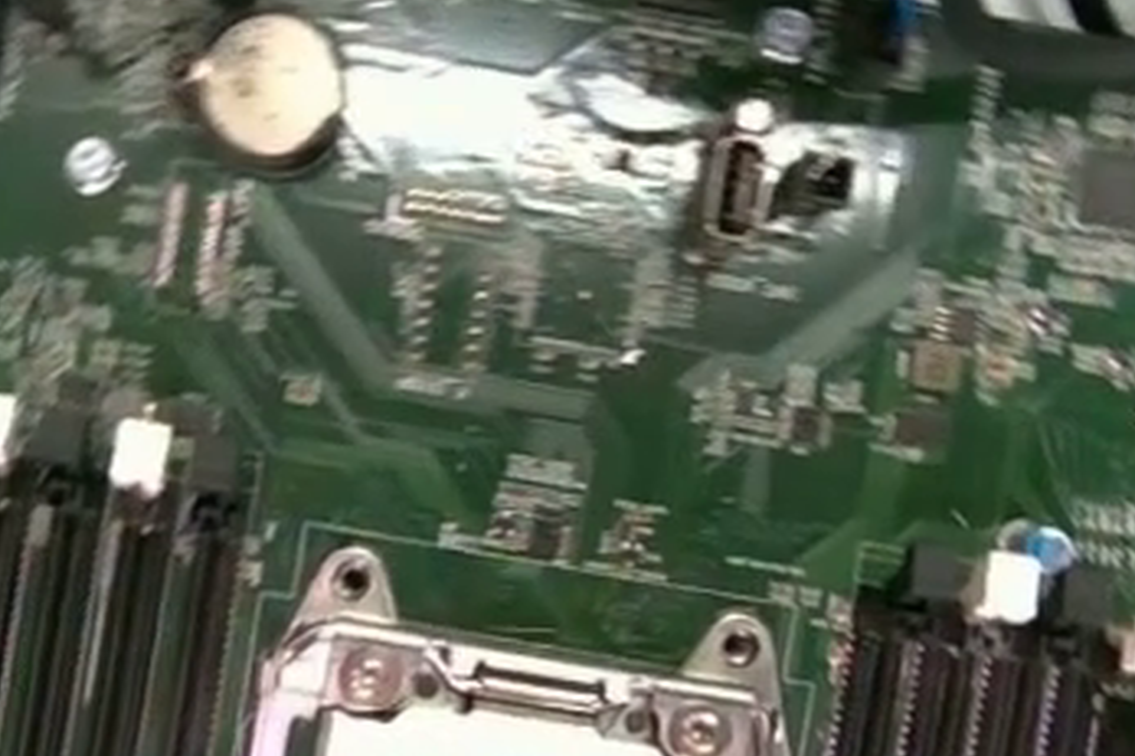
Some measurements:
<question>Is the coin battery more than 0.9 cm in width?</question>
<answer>Yes.</answer>
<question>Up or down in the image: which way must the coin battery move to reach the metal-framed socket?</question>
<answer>Down.</answer>
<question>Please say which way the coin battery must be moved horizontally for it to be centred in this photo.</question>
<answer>Right.</answer>
